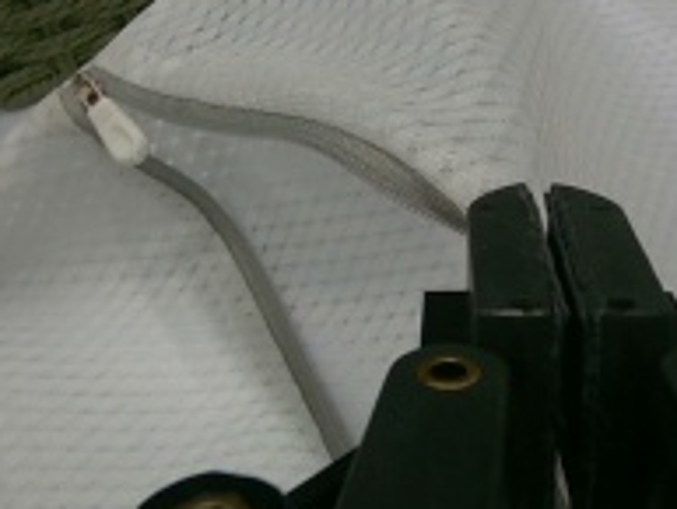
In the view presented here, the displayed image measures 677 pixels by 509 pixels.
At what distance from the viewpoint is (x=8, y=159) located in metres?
0.226

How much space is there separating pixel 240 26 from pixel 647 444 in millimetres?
163

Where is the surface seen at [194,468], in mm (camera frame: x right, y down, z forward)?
(-36, 56, 215)

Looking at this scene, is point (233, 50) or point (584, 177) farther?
point (584, 177)

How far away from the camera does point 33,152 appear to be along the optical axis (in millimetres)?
226

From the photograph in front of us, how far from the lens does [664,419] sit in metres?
0.067

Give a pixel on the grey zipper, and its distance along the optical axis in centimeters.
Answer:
(257, 293), 23.9 centimeters

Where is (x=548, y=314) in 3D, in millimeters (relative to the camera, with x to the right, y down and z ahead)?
(22, 6, 77)

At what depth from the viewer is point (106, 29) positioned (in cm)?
29.9

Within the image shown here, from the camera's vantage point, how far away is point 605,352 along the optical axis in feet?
0.247

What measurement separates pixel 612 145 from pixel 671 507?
201 millimetres

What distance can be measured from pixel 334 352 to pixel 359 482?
165 mm

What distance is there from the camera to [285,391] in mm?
222

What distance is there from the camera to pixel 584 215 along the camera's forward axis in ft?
0.326

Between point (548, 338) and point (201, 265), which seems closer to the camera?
point (548, 338)

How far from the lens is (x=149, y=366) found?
23.6 centimetres

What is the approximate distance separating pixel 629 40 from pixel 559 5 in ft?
0.110
